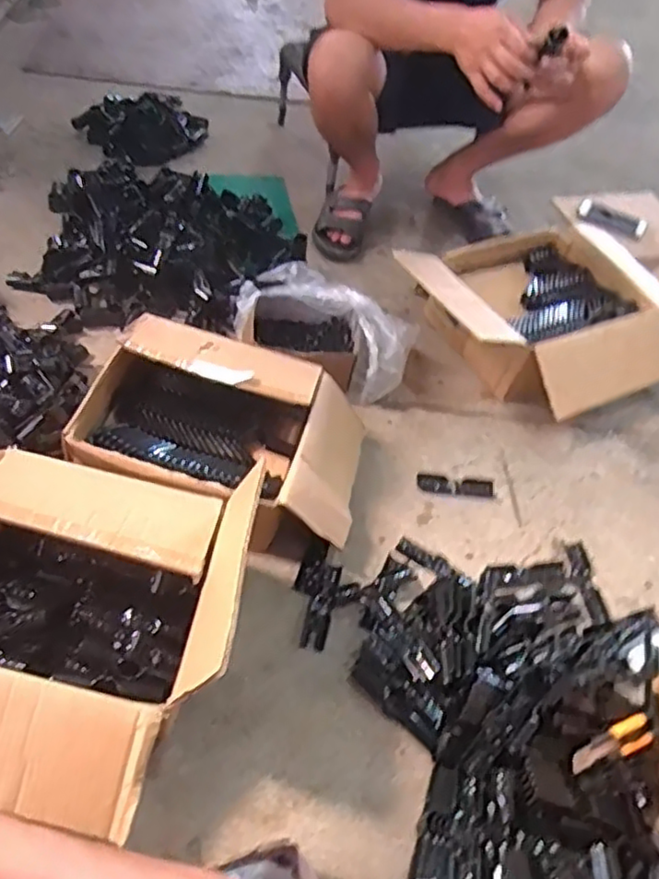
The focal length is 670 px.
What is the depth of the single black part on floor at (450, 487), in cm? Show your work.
Edges: (415, 482), (494, 489)
Real size across the view ~ 13.0 cm
Size in the image = sqrt((494 - 415)**2 + (489 - 482)**2) = 79 px
Depth = focal length * real size / size in the image = 670 * 13.0 / 79 = 110.3 cm
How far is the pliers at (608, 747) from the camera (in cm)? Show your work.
Edges: (571, 771), (653, 730)
Real size across the view ~ 11.1 cm
Size in the image = sqrt((653 - 571)**2 + (771 - 730)**2) = 92 px
Depth = focal length * real size / size in the image = 670 * 11.1 / 92 = 80.8 cm
